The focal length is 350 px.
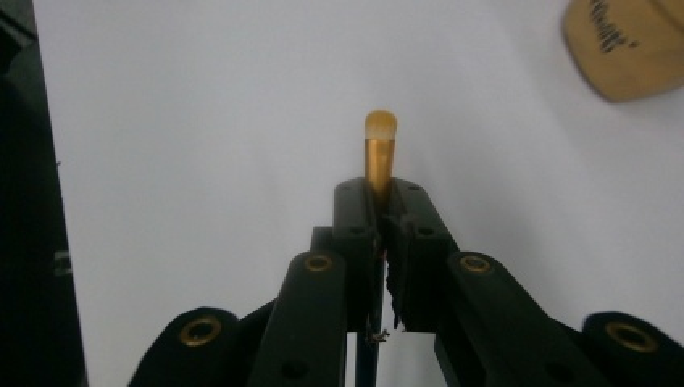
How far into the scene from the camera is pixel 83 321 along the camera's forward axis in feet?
0.622

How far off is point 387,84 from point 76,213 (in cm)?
20.4

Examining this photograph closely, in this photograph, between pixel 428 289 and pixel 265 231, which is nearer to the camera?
pixel 428 289

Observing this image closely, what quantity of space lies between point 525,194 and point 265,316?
0.594 feet

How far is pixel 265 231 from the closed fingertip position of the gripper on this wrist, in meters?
0.102

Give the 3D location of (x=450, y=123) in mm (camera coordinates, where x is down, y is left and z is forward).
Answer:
(-43, -67, 214)

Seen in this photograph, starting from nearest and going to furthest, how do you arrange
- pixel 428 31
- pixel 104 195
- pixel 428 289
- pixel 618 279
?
pixel 428 289
pixel 618 279
pixel 104 195
pixel 428 31

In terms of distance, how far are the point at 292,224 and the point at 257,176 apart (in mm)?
37

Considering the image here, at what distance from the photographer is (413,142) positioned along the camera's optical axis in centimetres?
21.1

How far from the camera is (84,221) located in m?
0.204

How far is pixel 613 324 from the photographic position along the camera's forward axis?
0.057 meters

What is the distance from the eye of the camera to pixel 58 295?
0.715ft

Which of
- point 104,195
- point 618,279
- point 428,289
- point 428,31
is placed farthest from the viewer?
point 428,31

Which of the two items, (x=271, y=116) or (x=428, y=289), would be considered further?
(x=271, y=116)

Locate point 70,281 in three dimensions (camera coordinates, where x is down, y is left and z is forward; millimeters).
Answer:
(56, 171, 220)

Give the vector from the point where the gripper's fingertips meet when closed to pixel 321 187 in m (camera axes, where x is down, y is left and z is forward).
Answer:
(-0.010, 0.020, 0.093)

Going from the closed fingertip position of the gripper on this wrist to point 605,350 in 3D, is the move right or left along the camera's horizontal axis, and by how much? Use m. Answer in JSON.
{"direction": "right", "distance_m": 0.031}

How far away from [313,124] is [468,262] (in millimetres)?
162

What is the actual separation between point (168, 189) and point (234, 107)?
0.064 m

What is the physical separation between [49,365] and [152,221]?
11.8 centimetres

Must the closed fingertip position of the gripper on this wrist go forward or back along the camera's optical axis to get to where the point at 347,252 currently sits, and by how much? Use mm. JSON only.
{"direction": "back", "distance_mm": 37}

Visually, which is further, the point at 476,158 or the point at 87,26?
the point at 87,26

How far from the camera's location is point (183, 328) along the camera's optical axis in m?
0.058

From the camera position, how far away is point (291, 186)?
0.676 ft

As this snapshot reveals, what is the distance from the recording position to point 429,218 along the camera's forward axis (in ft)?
0.263

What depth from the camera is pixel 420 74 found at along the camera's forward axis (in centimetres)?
22.4

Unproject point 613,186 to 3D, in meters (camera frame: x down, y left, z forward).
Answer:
(-0.004, -0.157, 0.200)
